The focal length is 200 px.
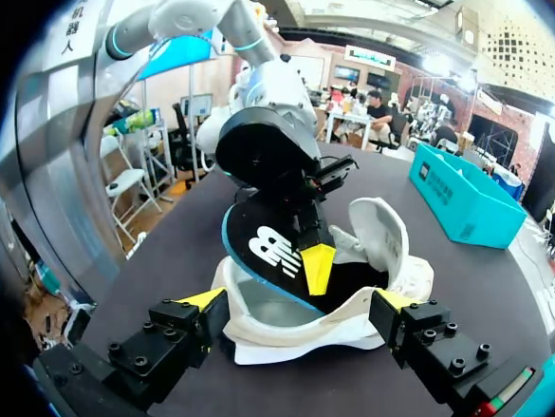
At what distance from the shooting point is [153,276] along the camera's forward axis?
0.255m

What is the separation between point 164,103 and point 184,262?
3.026m

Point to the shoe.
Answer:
(297,336)

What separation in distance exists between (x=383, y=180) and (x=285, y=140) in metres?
0.523

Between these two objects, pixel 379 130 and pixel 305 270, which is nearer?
pixel 305 270

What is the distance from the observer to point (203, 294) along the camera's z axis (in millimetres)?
94

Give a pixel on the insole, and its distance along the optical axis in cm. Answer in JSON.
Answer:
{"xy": [266, 250], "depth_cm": 13.4}

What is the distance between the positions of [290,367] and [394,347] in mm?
154

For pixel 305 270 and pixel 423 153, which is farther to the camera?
pixel 423 153

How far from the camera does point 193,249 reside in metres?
0.309

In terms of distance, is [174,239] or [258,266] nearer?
[258,266]

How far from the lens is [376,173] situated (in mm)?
608

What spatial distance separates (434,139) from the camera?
114.06 inches

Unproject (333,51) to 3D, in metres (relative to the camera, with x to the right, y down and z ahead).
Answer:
(1.504, -4.807, 4.532)

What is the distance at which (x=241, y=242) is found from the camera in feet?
0.396

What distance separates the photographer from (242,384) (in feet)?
0.486

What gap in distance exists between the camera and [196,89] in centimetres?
299.3

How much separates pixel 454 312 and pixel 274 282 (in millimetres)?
318

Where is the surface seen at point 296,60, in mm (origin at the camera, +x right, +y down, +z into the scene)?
(429, -4603, 4952)
